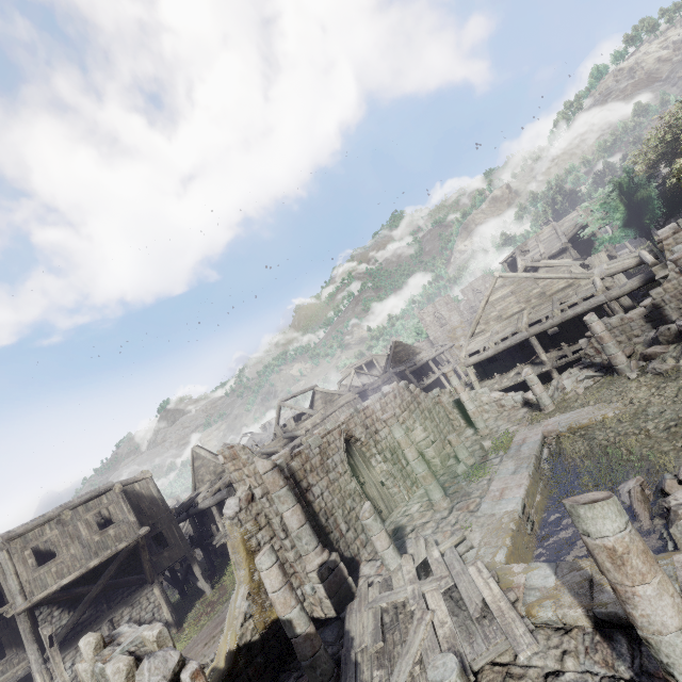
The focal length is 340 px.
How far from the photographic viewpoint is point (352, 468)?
47.6 ft

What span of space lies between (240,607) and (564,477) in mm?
10516

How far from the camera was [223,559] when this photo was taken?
24.2 metres

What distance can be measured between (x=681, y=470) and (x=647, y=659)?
453cm

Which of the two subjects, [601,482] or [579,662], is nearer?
[579,662]

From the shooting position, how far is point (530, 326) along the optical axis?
22.3 metres

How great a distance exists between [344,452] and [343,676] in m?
7.43

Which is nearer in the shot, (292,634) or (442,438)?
(292,634)

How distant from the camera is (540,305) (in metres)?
21.8

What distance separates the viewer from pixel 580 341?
17.5 meters

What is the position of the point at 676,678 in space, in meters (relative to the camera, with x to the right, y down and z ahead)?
(3.31, 3.33, 3.37)

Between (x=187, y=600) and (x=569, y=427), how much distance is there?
79.7 ft

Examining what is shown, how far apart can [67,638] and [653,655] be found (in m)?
22.9

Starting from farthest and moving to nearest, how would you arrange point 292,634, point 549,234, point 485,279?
point 485,279 → point 549,234 → point 292,634

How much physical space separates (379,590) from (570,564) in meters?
5.00

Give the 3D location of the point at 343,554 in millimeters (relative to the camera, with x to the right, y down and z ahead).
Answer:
(94, 7533, 12023)

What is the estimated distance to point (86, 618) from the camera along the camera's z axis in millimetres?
16609

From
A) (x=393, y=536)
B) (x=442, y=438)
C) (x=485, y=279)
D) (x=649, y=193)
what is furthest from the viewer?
(x=485, y=279)

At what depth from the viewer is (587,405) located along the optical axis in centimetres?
1413

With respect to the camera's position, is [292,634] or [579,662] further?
[292,634]

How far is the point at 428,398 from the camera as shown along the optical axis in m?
21.0

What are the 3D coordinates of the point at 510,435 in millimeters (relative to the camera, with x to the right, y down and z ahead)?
(8146, 4520, 16344)

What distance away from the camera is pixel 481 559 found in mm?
8492
